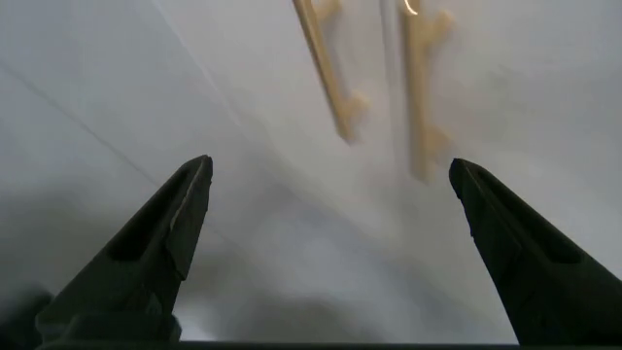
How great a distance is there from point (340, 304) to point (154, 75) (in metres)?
0.63

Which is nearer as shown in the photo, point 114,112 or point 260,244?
point 114,112

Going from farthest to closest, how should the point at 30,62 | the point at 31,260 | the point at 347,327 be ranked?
1. the point at 347,327
2. the point at 31,260
3. the point at 30,62

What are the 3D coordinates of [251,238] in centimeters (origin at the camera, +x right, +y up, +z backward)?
(-16.0, -17.8, -87.1)

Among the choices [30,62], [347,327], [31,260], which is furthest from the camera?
[347,327]

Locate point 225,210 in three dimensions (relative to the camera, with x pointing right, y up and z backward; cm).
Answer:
(-19.3, -8.5, -73.4)

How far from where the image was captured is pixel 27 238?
49.8cm

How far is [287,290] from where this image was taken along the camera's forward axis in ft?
2.75

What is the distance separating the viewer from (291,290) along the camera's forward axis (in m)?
0.83

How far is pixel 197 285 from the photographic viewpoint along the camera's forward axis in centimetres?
86.2

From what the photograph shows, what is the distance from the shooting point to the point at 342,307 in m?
0.77

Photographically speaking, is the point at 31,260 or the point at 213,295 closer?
the point at 31,260

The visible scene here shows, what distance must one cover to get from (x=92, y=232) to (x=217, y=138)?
0.27 metres

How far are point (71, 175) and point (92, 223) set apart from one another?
0.336 ft

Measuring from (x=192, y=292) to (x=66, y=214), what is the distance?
446 millimetres

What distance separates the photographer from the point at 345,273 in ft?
2.65

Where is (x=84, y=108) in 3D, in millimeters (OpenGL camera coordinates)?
(-311, 89, -438)

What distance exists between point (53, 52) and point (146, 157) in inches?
7.47

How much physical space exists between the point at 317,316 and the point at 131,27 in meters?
0.69

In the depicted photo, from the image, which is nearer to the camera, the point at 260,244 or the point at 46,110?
the point at 46,110

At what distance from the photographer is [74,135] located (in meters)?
0.45

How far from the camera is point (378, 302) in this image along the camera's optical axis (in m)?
0.74

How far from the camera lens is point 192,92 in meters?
0.52
